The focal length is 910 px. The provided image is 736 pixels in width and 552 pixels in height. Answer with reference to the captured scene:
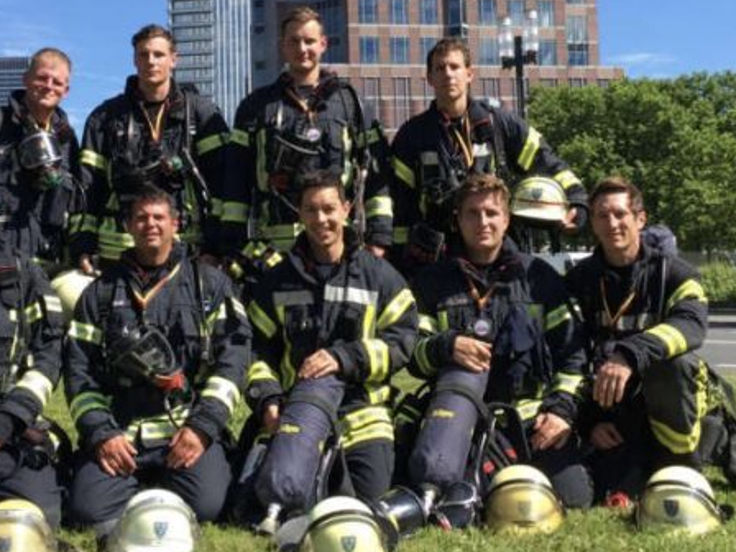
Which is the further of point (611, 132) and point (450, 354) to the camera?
point (611, 132)

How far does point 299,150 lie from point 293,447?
2096 mm

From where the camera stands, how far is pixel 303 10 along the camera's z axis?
5695 millimetres

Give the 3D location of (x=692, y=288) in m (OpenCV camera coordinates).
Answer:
(1.80, 0.07, 5.20)

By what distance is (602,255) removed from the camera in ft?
17.7

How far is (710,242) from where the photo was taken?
50488mm

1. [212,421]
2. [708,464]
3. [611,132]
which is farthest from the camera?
[611,132]

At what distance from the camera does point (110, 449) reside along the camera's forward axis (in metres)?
4.52

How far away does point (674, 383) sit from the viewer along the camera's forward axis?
16.4 feet

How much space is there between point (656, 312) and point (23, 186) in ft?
12.9

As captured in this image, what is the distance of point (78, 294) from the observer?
18.1 ft

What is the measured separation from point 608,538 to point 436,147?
2.76 meters

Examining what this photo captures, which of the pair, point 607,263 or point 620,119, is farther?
point 620,119

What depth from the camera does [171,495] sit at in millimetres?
4102

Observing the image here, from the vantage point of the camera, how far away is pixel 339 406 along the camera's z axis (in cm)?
488

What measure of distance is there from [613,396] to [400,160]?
2.18 metres

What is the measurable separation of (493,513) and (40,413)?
7.89 feet

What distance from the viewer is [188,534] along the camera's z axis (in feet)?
13.1

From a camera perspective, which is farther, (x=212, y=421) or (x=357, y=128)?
(x=357, y=128)

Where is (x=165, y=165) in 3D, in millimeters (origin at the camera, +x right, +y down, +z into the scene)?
(-1307, -715, 5774)

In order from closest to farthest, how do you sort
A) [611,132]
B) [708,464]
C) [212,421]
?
[212,421] → [708,464] → [611,132]

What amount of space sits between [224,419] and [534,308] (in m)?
1.84

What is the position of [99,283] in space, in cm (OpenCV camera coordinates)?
(-148, 4, 490)
